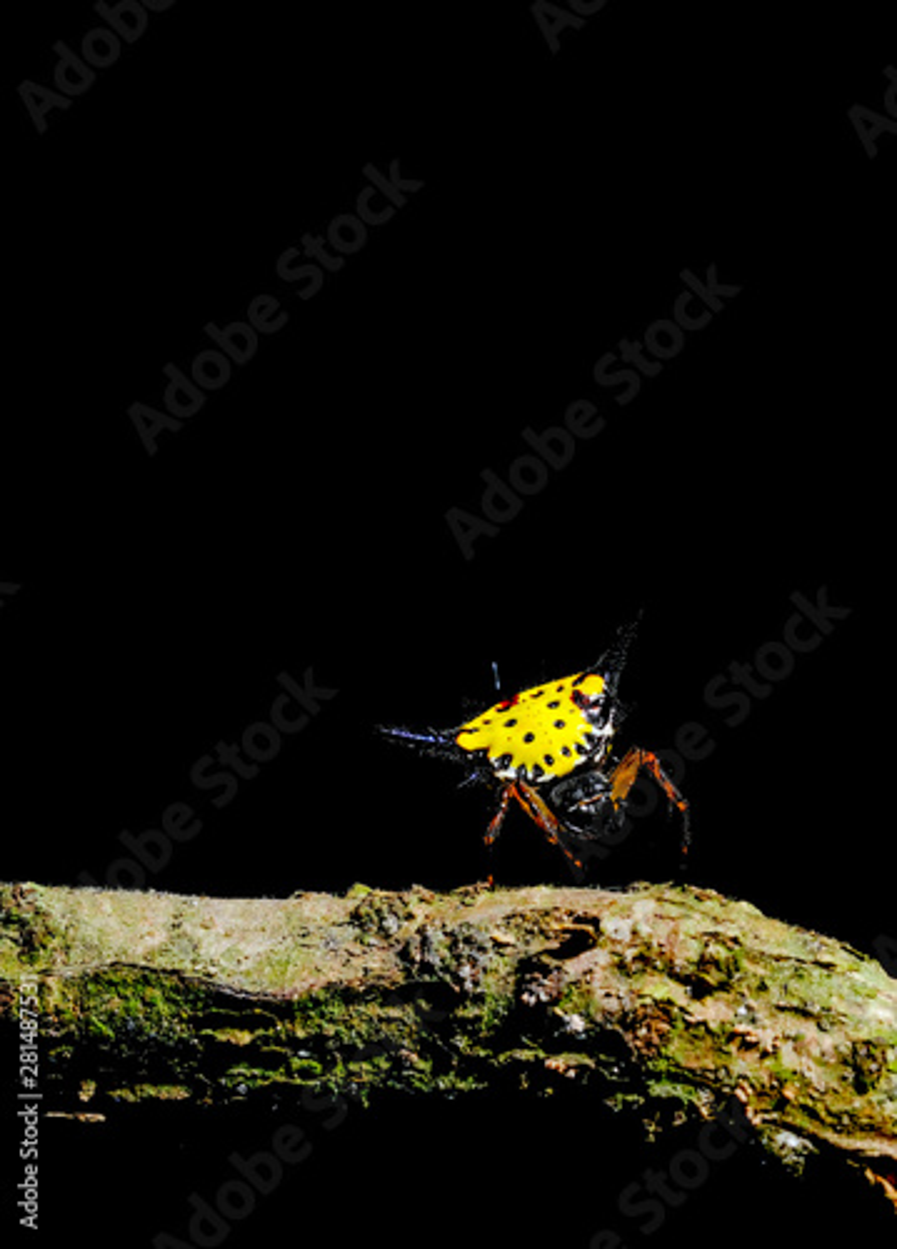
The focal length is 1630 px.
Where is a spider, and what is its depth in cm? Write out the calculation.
Position in the image: (555, 753)
Edges: (381, 730), (660, 765)
Size in the image = sqrt((660 - 381)^2 + (765 - 730)^2) = 281 px
Physical size ≈ 1.3 cm
Distance from the camera = focal length * physical size / size in the image = 1630 * 1.3 / 281 = 7.5 cm
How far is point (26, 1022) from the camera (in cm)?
5.9
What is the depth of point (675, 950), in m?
0.058
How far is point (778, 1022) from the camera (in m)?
0.057
